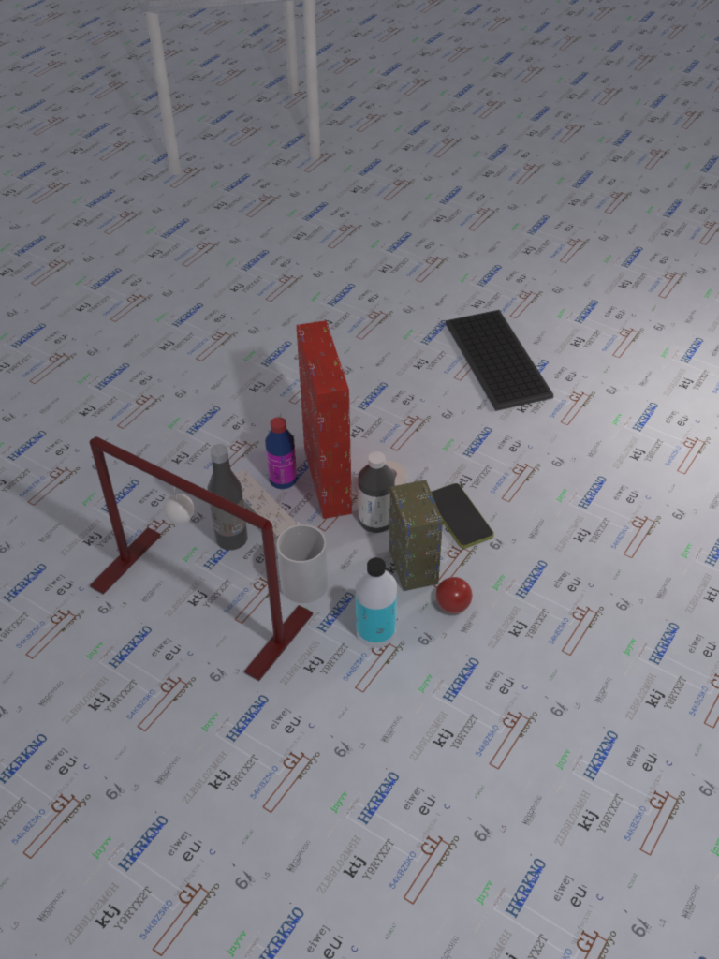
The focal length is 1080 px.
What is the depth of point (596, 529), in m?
2.02
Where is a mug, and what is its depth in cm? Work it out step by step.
Position in the image: (302, 574)
Edge pixels: (300, 524), (304, 602)
Size in pixels = sqrt((304 - 300)**2 + (602 - 524)**2) = 78 px
True size ~ 13.7 cm
Distance = focal length * true size / size in pixels = 1080 * 13.7 / 78 = 189.7 cm
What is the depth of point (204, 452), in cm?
216.7
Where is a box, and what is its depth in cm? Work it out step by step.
Position in the image: (415, 535)
Edge pixels: (416, 481), (416, 588)
Size in pixels = 588 - 481 = 107 px
True size ~ 19.6 cm
Distance = focal length * true size / size in pixels = 1080 * 19.6 / 107 = 197.8 cm
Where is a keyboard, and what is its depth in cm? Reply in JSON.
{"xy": [498, 360], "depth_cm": 232.7}
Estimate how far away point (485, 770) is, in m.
1.68
